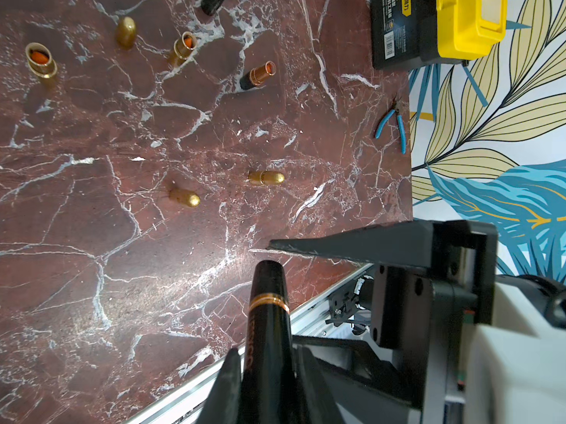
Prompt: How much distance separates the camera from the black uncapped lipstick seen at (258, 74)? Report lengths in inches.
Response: The estimated depth of the black uncapped lipstick seen at (258, 74) from the camera is 13.4 in.

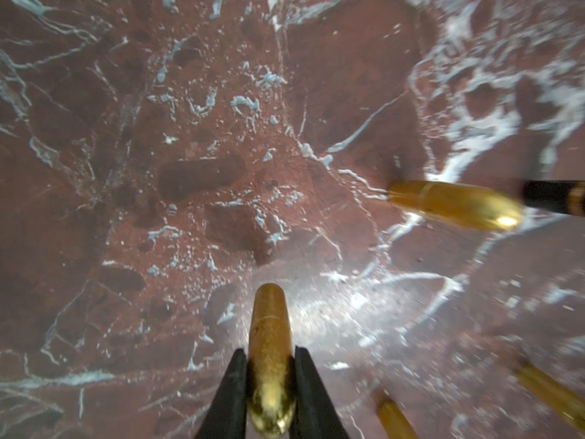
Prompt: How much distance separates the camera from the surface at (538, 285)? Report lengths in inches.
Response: The estimated depth of the surface at (538, 285) from the camera is 8.3 in.

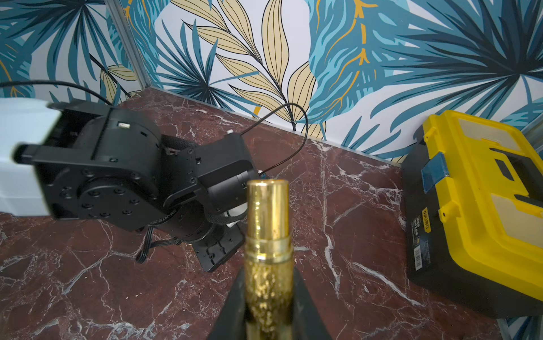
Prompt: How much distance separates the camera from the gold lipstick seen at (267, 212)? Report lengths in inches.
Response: The estimated depth of the gold lipstick seen at (267, 212) from the camera is 2.7 in.

